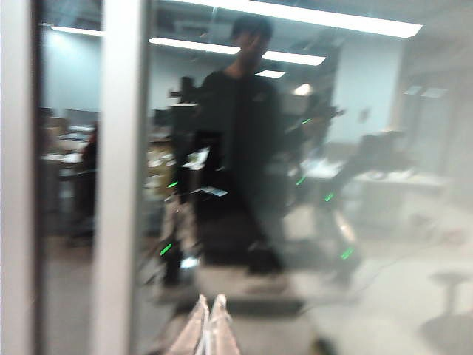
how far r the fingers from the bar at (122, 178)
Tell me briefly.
approx 31.7 cm
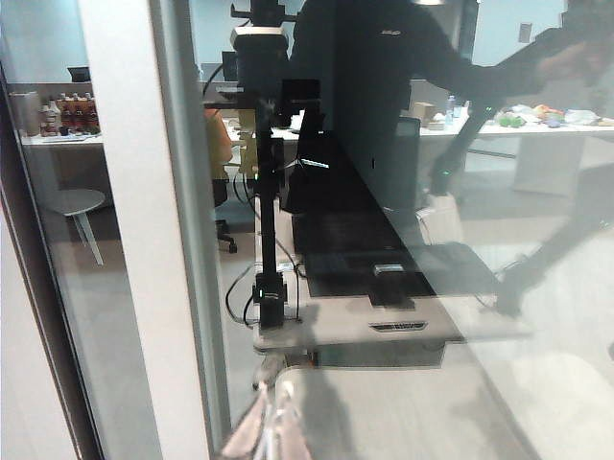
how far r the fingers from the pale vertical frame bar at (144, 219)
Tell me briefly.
approx 20.9 cm
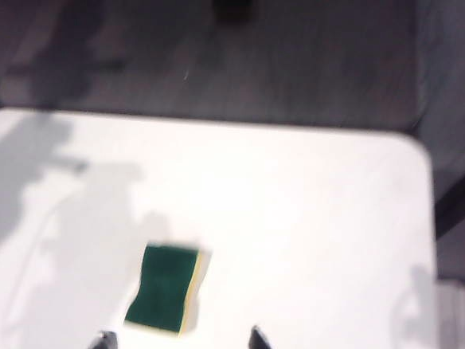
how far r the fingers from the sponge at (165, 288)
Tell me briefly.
approx 36.0 cm
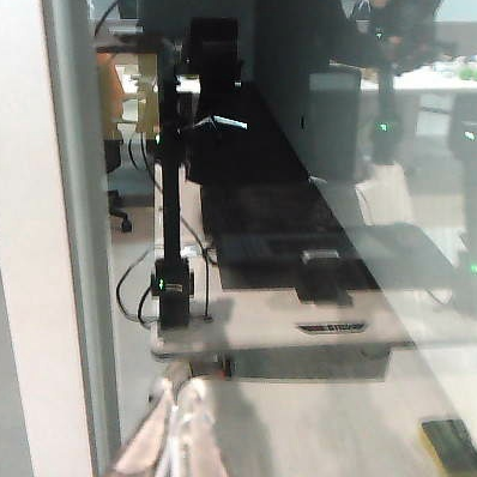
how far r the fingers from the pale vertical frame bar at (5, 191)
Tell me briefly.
approx 21.4 cm
